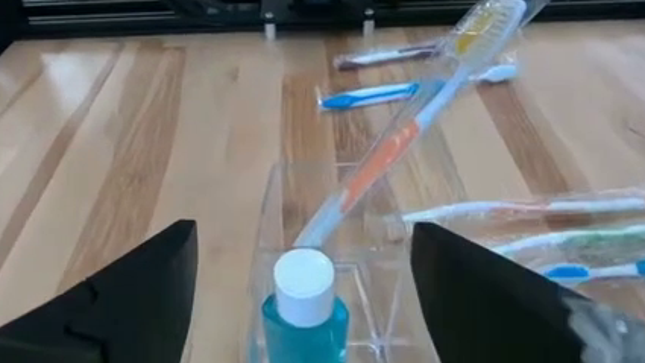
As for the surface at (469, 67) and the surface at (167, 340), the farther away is the surface at (469, 67).
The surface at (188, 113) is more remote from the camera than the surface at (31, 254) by 121 mm.
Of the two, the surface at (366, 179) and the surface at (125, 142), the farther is the surface at (125, 142).
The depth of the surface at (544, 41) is 520 mm.
